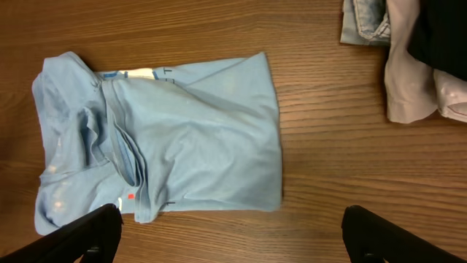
the black garment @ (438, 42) relative to the jaws, all three axes please
I need it in m. No need to be exact.
Right: 0.17 metres / up: 0.06 metres / forward: 0.13 metres

Is the cloth @ (161, 134) located at the right of the gripper, in this picture?
No

What's the approach-axis offset to the cloth @ (161, 134) from the fingertips, in m? No need to be exact.
0.25 metres

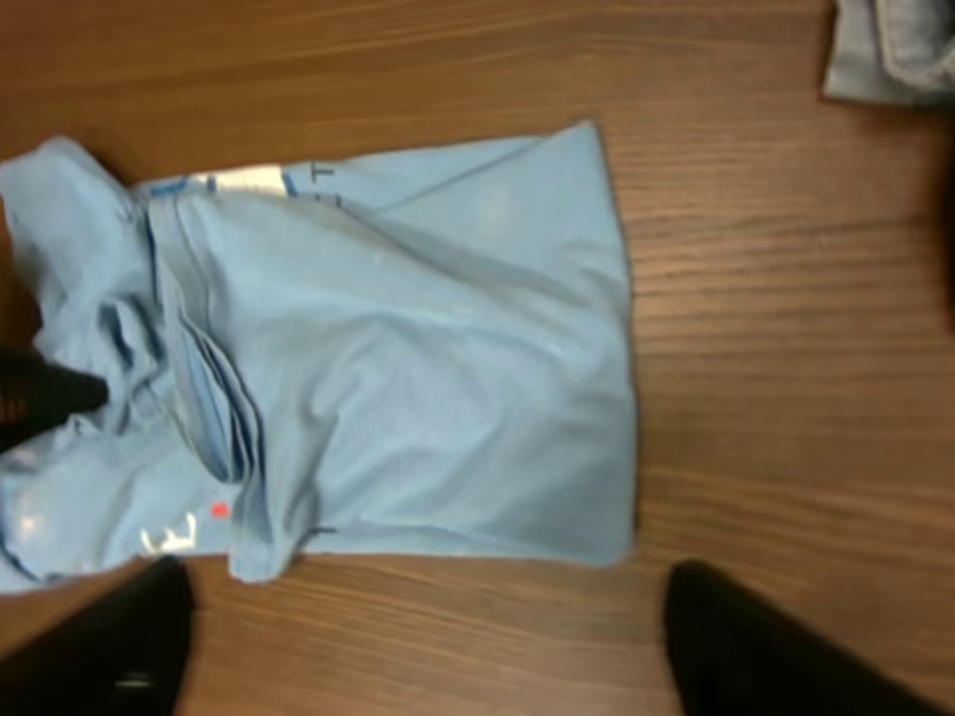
Is the cloth @ (347, 327) located at the right of the gripper, in this picture?
No

What's the approach-axis offset to the cloth @ (347, 327) from the fingertips, in m? No need to be exact.
0.25 metres

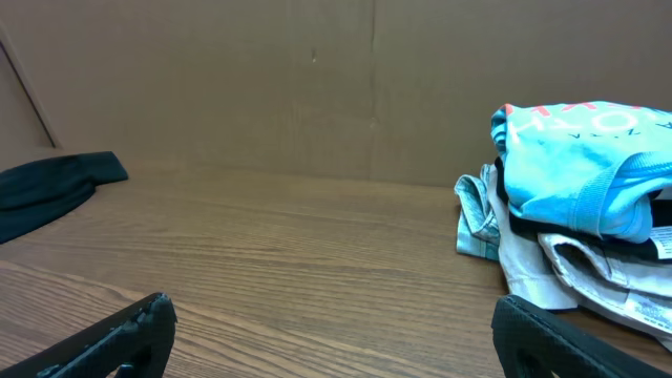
Is the cloth @ (586, 152) located at the right of the gripper, in this picture?
Yes

What's the approach-axis offset to the cloth @ (586, 152) from the fingertips, in m? No need to be exact.
0.22 metres

